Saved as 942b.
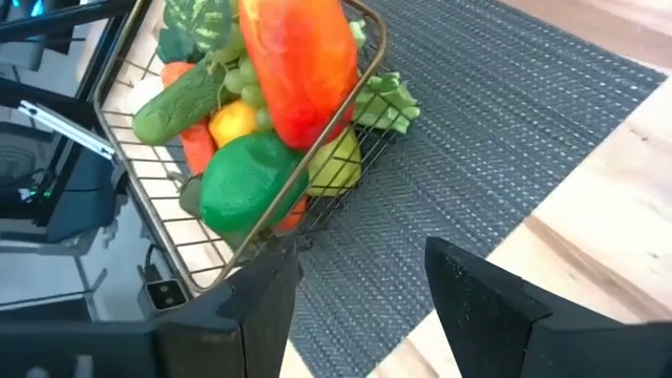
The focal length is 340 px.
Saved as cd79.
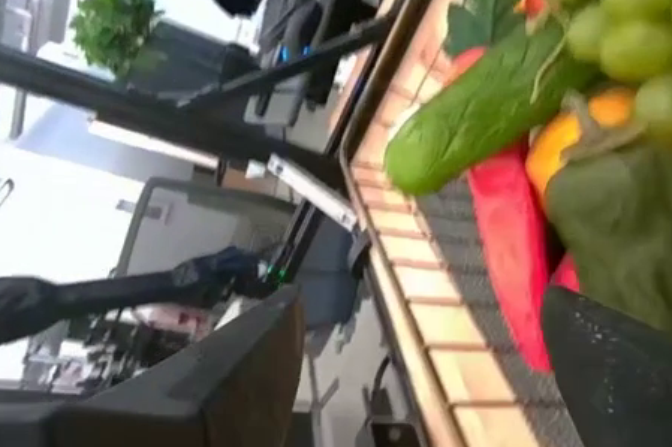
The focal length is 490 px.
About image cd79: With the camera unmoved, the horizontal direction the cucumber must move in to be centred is left.
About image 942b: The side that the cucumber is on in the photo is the left.
